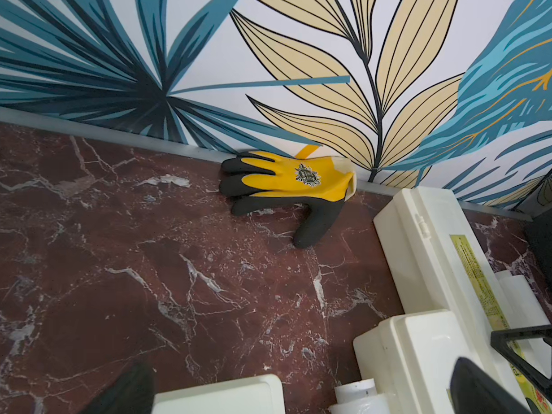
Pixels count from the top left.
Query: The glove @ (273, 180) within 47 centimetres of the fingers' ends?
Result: yep
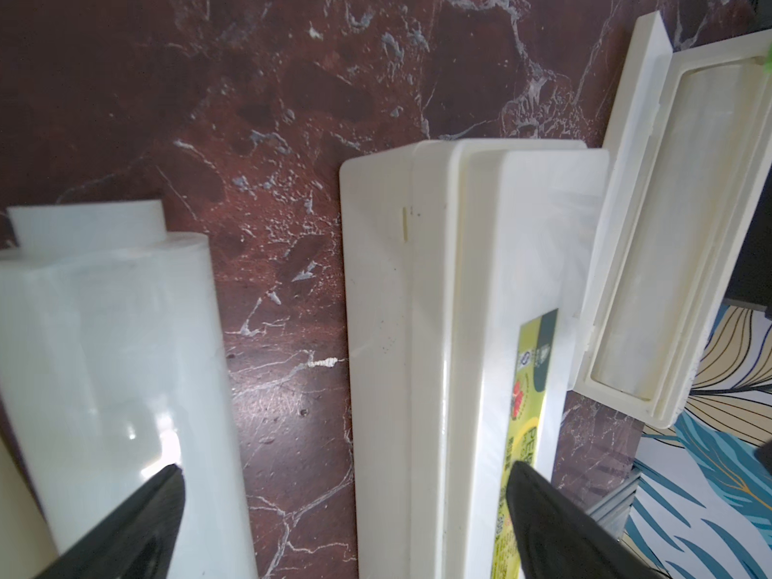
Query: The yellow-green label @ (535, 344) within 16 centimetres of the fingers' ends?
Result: yep
